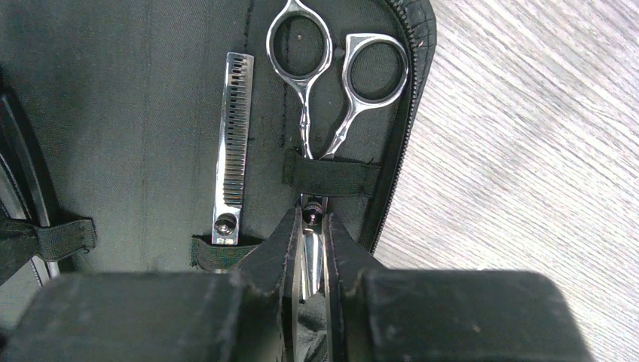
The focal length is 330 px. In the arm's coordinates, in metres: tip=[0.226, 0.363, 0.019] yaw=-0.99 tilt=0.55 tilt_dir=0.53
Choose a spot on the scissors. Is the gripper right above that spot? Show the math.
Scissors: pixel (311, 259)
Where the gripper would land: (314, 216)
Error right in the picture ≈ -0.002 m
Error up in the picture ≈ -0.026 m
Picture right, in the arm's axes = (cos(yaw), sin(yaw)) = (cos(-0.99), sin(-0.99)) = (0.549, -0.836)
Picture up, in the arm's axes = (-sin(yaw), cos(yaw)) = (0.836, 0.549)
Move = error right × picture right + error up × picture up = -0.002 × (0.549, -0.836) + (-0.026) × (0.836, 0.549) = (-0.023, -0.013) m
Target = tip + move = (0.226, 0.363) + (-0.023, -0.013) = (0.203, 0.350) m
Distance to move = √((-0.023)² + (-0.013)²) = 0.026 m
Lined up (within 0.02 m)? 0.026 ≥ 0.02, so no
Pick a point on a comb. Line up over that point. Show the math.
Comb: pixel (238, 77)
Where the gripper would land: (314, 216)
Error right in the picture ≈ -0.032 m
Error up in the picture ≈ 0.062 m
Picture right, in the arm's axes = (cos(yaw), sin(yaw)) = (cos(-0.99), sin(-0.99)) = (0.549, -0.836)
Picture up, in the arm's axes = (-sin(yaw), cos(yaw)) = (0.836, 0.549)
Move = error right × picture right + error up × picture up = -0.032 × (0.549, -0.836) + 0.062 × (0.836, 0.549) = (0.034, 0.061) m
Target = tip + move = (0.226, 0.363) + (0.034, 0.061) = (0.260, 0.424) m
Distance to move = √(0.034² + 0.061²) = 0.070 m
Lined up already (within 0.02 m)? 0.070 ≥ 0.02, so no
